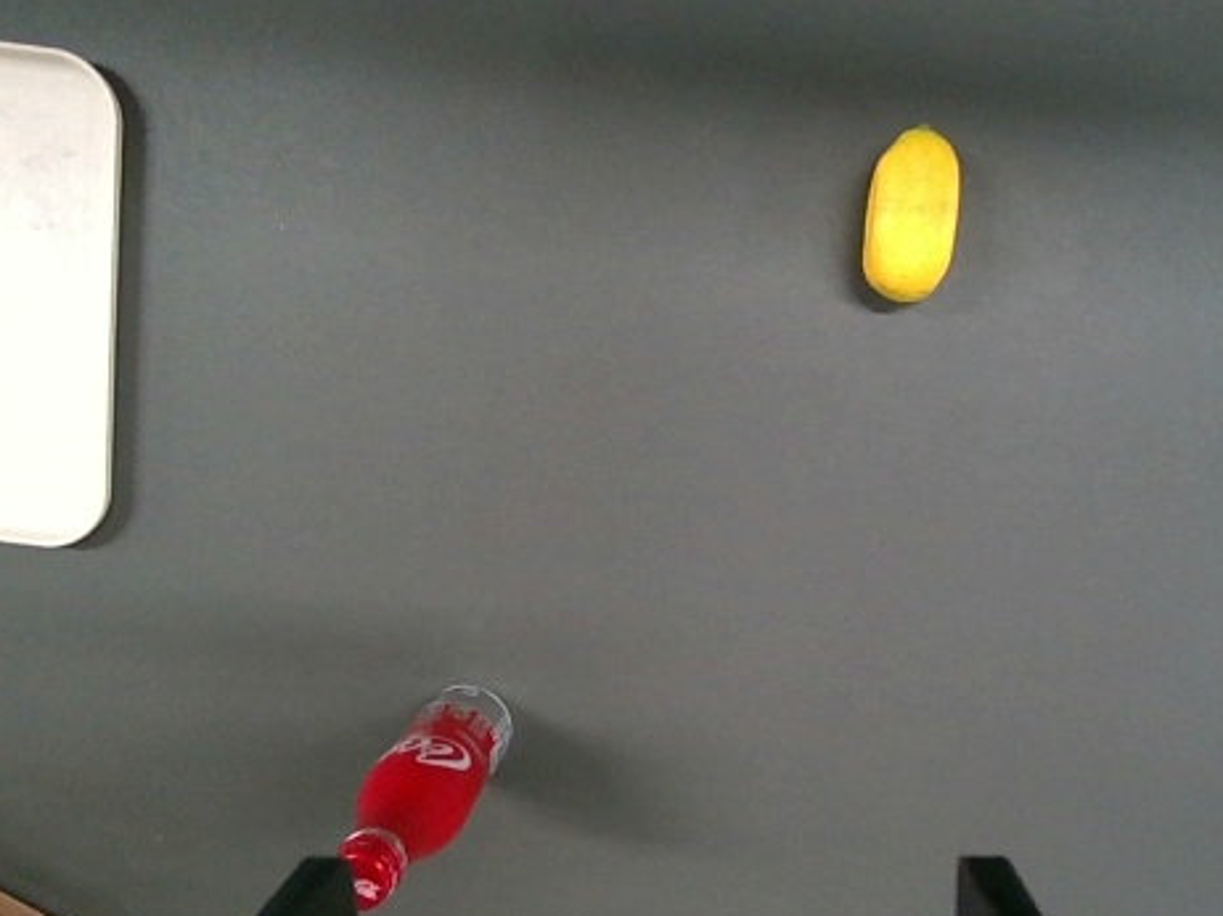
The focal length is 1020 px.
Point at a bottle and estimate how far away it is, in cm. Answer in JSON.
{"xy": [422, 790], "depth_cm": 47.4}
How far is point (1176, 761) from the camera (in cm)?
61.0
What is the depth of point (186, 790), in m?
0.606
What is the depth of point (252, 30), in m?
0.540
